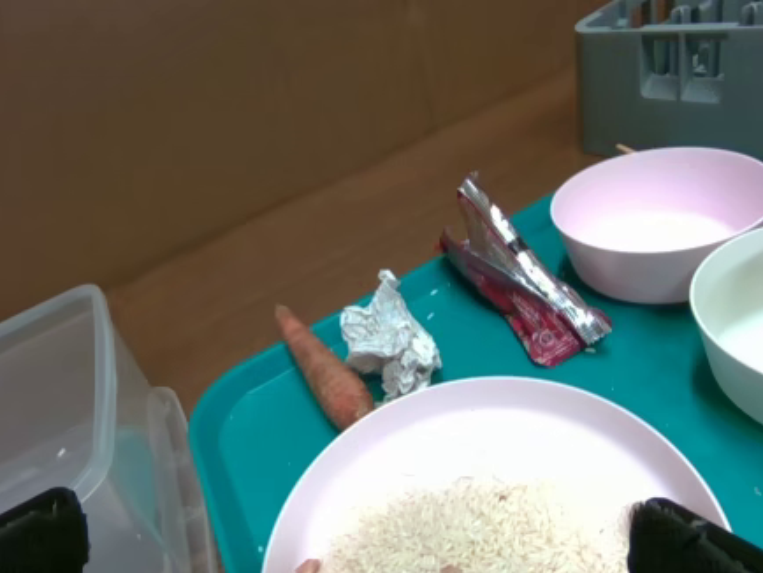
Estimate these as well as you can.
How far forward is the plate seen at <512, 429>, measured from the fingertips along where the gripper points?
about 6.3 in
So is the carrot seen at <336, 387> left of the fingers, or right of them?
left
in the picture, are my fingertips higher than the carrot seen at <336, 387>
no
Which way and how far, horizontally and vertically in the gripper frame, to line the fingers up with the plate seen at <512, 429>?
right 3.0 in / down 4.0 in
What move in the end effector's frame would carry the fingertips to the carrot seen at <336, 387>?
left 0.5 in / down 4.1 in / forward 7.9 in
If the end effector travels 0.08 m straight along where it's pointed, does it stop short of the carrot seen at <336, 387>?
yes
